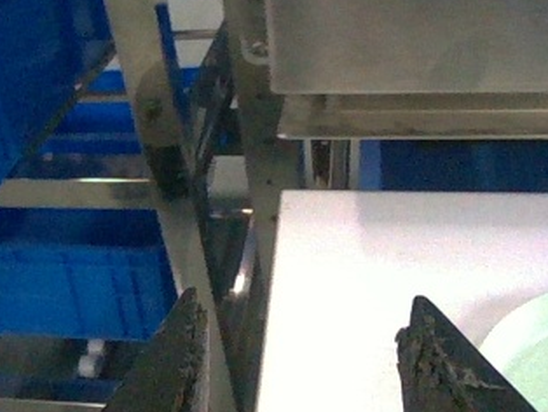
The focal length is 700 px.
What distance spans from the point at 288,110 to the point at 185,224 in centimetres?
25.8

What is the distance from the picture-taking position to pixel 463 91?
394 mm

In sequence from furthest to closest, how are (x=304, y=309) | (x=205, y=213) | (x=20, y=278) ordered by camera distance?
(x=20, y=278) > (x=205, y=213) > (x=304, y=309)

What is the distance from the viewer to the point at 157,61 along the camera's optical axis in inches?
21.46

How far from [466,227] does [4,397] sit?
0.742 metres

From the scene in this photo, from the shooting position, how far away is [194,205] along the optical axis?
64.5 centimetres

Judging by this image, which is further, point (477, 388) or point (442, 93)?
point (442, 93)

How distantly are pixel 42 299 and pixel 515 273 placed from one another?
0.736m

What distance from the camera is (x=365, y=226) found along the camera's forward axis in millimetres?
471

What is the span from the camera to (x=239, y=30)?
0.540 meters

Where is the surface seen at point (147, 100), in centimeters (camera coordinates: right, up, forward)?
(-10.9, 8.9, 57.4)

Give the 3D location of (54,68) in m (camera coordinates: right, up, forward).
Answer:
(-0.239, 0.147, 0.727)

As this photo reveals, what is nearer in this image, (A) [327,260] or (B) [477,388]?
(B) [477,388]

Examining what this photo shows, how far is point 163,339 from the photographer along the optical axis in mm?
87

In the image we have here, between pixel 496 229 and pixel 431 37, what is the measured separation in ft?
0.489

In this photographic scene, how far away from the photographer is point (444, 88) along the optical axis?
394mm

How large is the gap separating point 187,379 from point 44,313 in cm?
98.2

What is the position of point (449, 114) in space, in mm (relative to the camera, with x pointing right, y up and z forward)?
(105, 56, 426)

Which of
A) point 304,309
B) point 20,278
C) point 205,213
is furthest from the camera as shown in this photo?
point 20,278

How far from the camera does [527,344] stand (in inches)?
15.25

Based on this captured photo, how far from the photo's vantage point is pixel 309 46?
1.270 ft

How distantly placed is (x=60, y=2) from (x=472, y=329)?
1.793ft

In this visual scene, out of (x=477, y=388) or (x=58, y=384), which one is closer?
(x=477, y=388)
